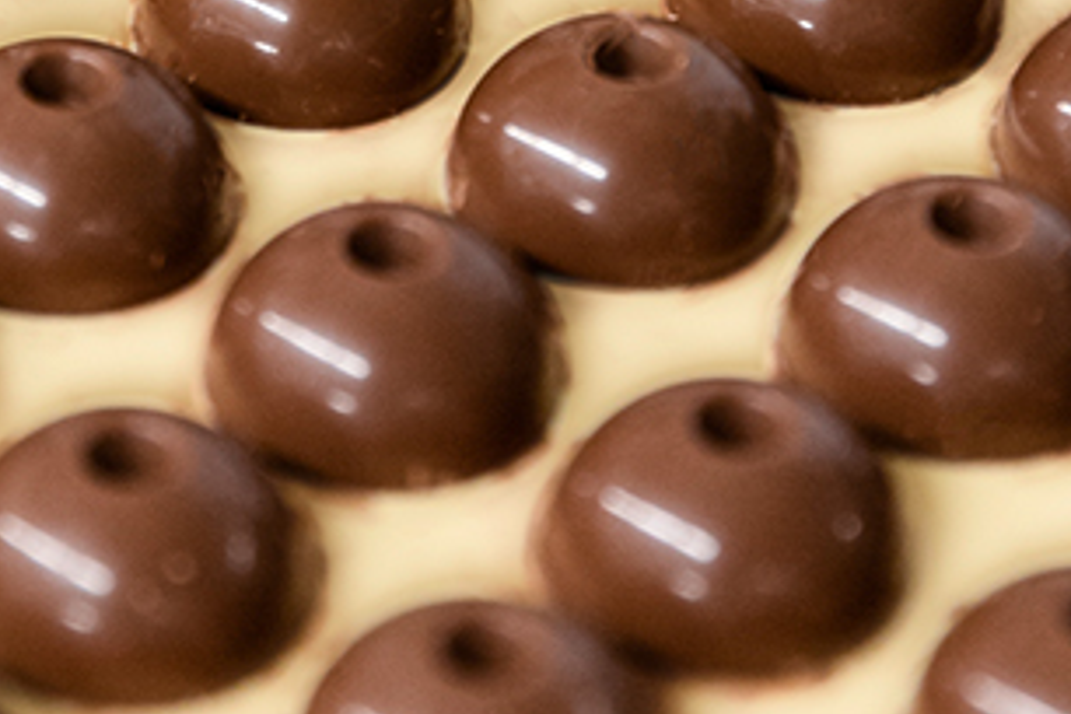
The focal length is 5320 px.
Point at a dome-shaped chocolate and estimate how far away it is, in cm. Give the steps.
Position in the image: (726, 533)
Edges: (544, 512), (894, 547)
Size in the image = √((894 − 544)² + (547 − 512)²) = 352 px
True size ≈ 2.6 cm
Depth = focal length × true size / size in the image = 5320 × 2.6 / 352 = 39.3 cm
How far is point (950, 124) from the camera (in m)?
0.440
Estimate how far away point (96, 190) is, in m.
0.422
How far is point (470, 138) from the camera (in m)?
0.431
